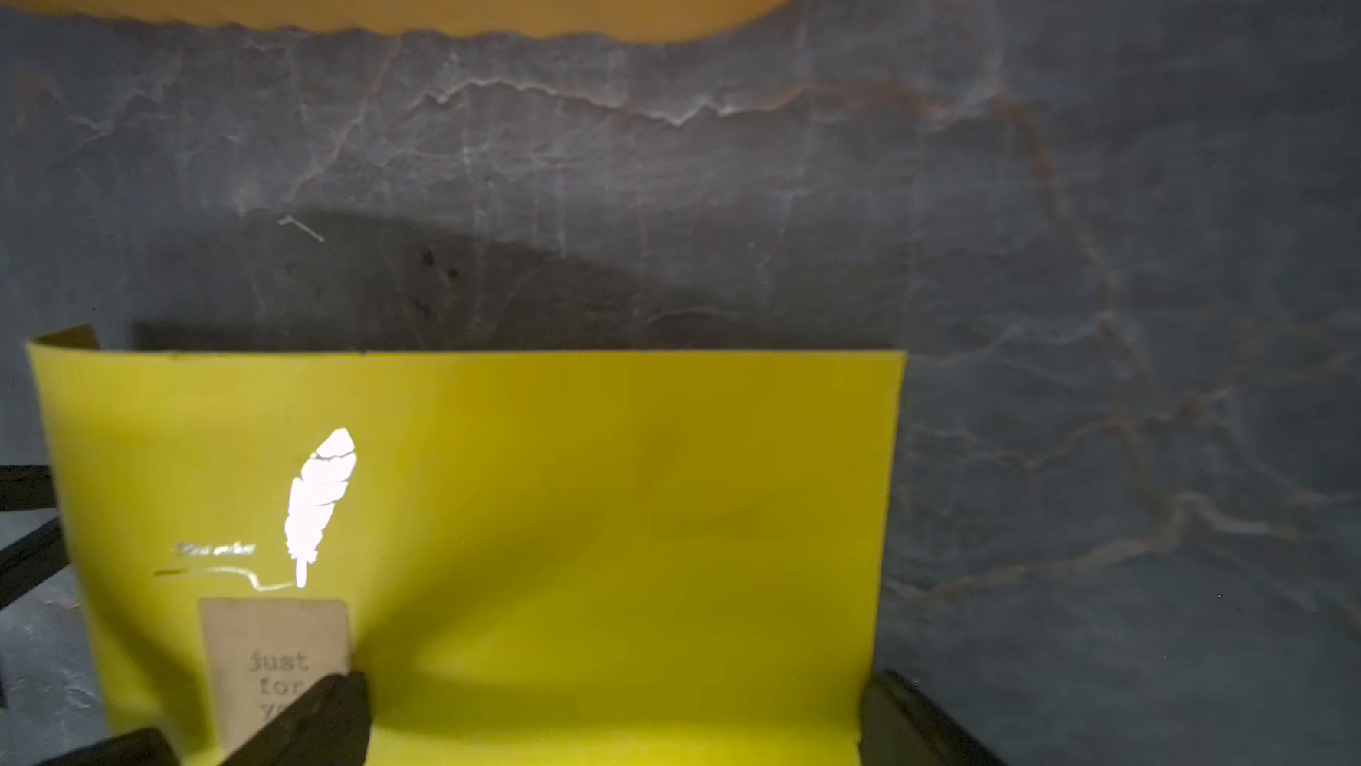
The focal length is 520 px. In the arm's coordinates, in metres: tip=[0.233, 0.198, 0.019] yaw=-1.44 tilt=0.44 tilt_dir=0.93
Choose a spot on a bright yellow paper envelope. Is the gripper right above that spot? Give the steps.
Bright yellow paper envelope: pixel (593, 544)
Going straight down, the gripper lands at: (619, 695)
Gap right in the picture ≈ -0.004 m
Gap up in the picture ≈ 0.028 m
Picture right, in the arm's axes = (cos(yaw), sin(yaw)) = (cos(-1.44), sin(-1.44)) = (0.130, -0.991)
Picture up, in the arm's axes = (-sin(yaw), cos(yaw)) = (0.991, 0.130)
Move = gap right × picture right + gap up × picture up = -0.004 × (0.130, -0.991) + 0.028 × (0.991, 0.130) = (0.027, 0.008) m
Goal = tip + move = (0.233, 0.198) + (0.027, 0.008) = (0.260, 0.206) m
Distance to move = √(0.027² + 0.008²) = 0.028 m
Lined up (within 0.02 m)? 0.028 ≥ 0.02, so no
